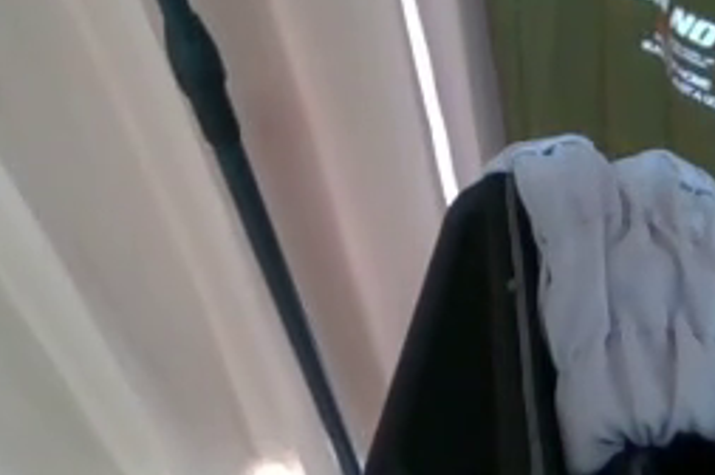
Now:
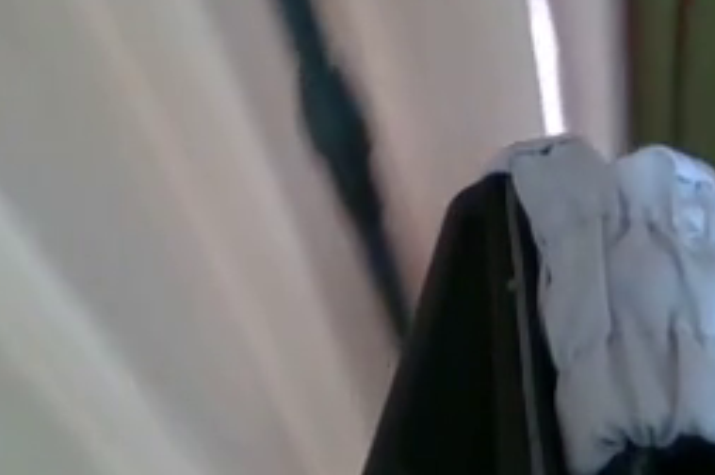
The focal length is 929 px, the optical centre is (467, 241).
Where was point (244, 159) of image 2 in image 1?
[176, 114]
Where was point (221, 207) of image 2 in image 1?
[164, 158]
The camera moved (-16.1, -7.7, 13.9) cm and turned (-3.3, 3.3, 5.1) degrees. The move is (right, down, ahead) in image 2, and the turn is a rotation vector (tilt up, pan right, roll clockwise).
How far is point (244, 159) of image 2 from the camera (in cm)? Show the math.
Same point in image 1: (176, 114)
Lens distortion: small
With the camera's turn undone = (176, 114) rotated by (3.3, -3.3, -5.1) degrees = (100, 86)
Parallax in x = 100 - 244 = -144 px
Pixels from centre = 100 - 467 = -367 px
Depth = (focal length * move right - pixels from centre * move ahead) / parallax = (929 * (-16.1) - (-367) * 13.9) / (-144) = (-14956.9 - (-5101.3)) / (-144) = -9855.6 / (-144) = 68.4 cm
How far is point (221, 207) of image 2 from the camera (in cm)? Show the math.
Same point in image 1: (164, 158)
Lens distortion: small
With the camera's turn undone = (164, 158) rotated by (3.3, -3.3, -5.1) degrees = (93, 132)
Parallax in x = 93 - 221 = -128 px
Pixels from centre = 93 - 467 = -374 px
Depth = (focal length * move right - pixels from centre * move ahead) / parallax = (929 * (-16.1) - (-374) * 13.9) / (-128) = (-14956.9 - (-5198.6)) / (-128) = -9758.3 / (-128) = 76.2 cm
